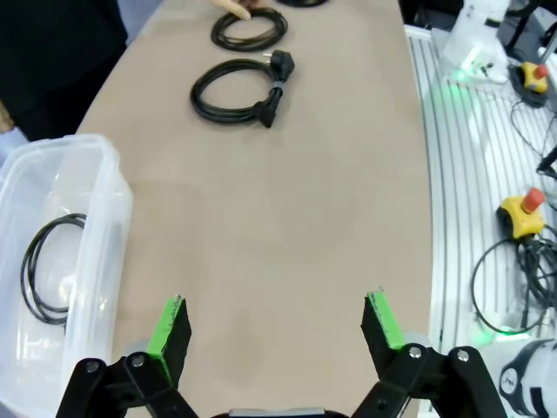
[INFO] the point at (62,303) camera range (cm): 35
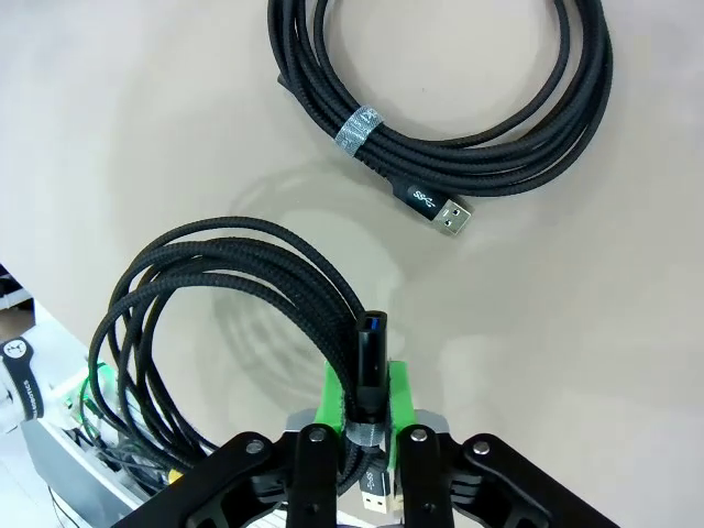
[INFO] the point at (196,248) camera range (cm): 13
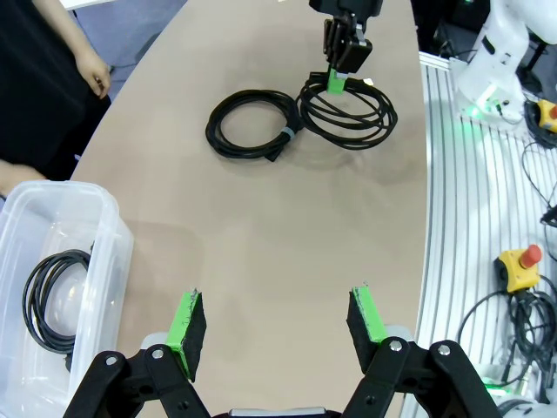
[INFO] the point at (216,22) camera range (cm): 64
